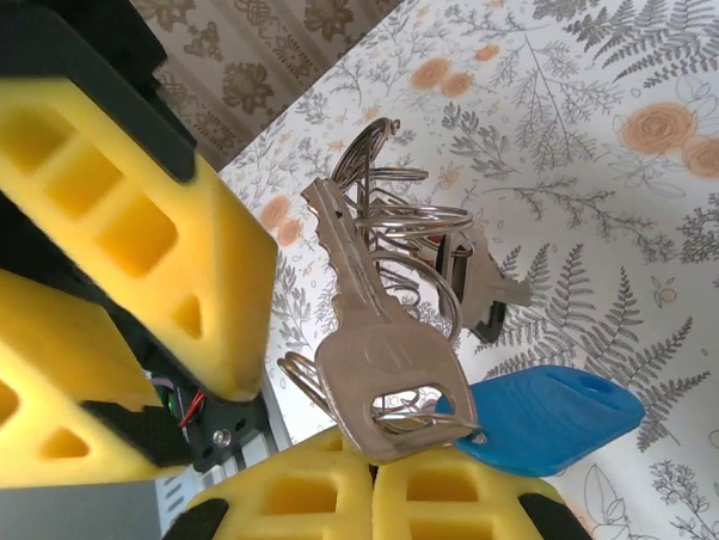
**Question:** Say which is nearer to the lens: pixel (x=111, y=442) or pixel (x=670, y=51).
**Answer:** Pixel (x=111, y=442)

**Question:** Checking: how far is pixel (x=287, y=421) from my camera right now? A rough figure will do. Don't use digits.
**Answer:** Thirty-four centimetres

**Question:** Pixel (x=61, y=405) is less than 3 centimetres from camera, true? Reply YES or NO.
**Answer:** NO

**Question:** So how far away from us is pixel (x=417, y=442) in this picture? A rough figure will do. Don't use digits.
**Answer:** Seven centimetres

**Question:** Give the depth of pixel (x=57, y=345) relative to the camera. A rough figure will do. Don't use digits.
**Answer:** Eight centimetres

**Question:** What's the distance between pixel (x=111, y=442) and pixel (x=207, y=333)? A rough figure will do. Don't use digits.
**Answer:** Two centimetres

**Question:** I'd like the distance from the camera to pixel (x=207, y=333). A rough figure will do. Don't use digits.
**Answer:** Seven centimetres

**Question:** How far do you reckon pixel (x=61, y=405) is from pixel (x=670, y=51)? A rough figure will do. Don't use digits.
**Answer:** Thirty-nine centimetres

